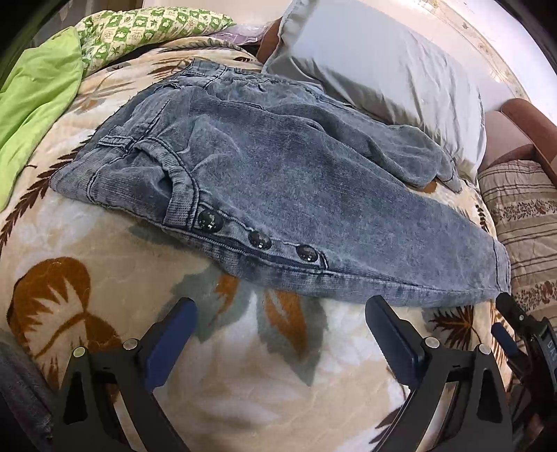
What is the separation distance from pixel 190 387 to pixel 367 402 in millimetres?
136

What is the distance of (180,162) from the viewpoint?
150mm

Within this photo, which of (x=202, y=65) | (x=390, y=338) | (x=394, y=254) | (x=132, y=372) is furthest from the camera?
(x=202, y=65)

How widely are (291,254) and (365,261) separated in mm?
89

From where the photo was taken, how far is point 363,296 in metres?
0.17

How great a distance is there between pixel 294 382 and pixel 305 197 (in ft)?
0.53

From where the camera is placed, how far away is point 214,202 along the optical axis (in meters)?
0.14

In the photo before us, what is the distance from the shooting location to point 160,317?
0.387 ft

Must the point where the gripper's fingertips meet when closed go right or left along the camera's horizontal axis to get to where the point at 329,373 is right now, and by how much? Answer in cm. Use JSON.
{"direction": "right", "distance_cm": 3.5}

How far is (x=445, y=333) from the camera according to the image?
0.594 ft

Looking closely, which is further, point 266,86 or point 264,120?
point 266,86

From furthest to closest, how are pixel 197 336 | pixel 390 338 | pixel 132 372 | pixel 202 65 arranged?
pixel 202 65, pixel 197 336, pixel 390 338, pixel 132 372

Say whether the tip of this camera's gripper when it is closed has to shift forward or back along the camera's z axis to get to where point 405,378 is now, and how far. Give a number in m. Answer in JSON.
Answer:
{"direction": "back", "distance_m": 0.070}

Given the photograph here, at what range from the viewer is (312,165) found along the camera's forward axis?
221 millimetres

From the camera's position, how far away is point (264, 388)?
0.374ft

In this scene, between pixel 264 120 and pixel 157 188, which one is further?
pixel 264 120

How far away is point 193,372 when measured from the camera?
106mm

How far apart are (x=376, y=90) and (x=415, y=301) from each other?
1.547 ft

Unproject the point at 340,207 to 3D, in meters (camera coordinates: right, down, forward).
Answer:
(0.060, -0.024, 0.217)

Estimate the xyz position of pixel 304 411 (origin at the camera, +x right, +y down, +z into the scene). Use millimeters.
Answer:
(15, 129, 110)

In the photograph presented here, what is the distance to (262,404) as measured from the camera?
10.7 cm

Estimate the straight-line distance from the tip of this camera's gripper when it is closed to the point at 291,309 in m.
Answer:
0.03

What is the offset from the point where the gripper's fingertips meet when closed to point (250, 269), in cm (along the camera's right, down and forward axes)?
(-2.2, -0.9, 1.0)

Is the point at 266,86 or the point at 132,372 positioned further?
the point at 266,86

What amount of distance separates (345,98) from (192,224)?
495mm

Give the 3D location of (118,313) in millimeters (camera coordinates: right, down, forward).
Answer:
(-113, 57, 107)

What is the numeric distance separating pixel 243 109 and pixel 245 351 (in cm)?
23.2
